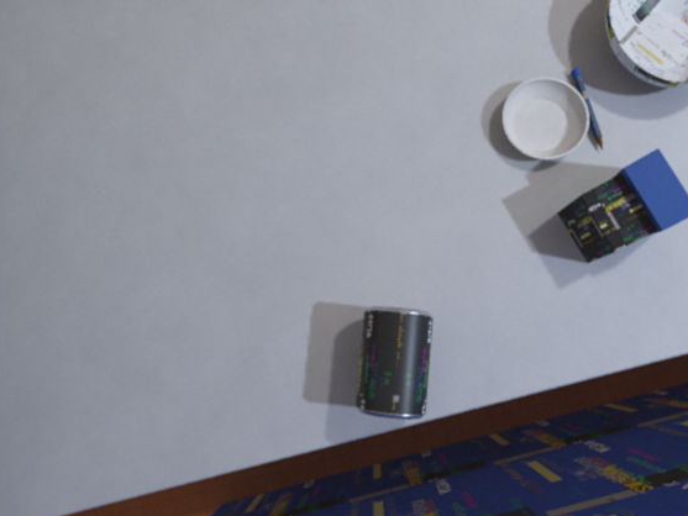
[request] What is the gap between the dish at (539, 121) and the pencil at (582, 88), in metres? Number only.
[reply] 0.01
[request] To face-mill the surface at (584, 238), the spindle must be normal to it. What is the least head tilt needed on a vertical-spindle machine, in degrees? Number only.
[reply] 90
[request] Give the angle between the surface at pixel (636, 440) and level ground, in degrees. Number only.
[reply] 90
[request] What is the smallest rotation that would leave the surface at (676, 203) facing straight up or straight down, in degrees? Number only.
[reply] 16
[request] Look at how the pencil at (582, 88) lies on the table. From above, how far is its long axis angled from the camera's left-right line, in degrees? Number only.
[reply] 75
